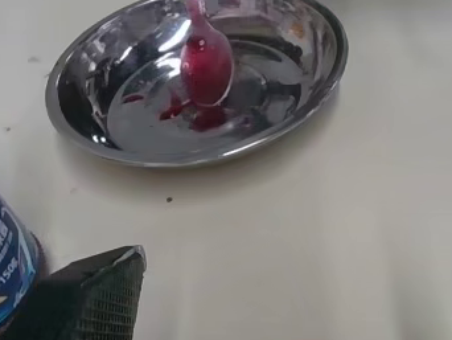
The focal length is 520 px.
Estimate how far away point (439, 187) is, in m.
0.21
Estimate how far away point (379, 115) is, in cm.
23.9
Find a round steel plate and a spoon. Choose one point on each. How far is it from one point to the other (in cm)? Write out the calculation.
Round steel plate: pixel (295, 20), depth ≈ 25.6 cm
Spoon: pixel (200, 41), depth ≈ 23.1 cm
Offset across the image ≈ 4.7 cm
Depth offset = 25.6 - 23.1 = 2.5 cm
Straight-line distance = √(offset across the image² + depth offset²) = √(4.7² + 2.5²) = 5.3 cm
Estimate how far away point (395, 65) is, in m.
0.26
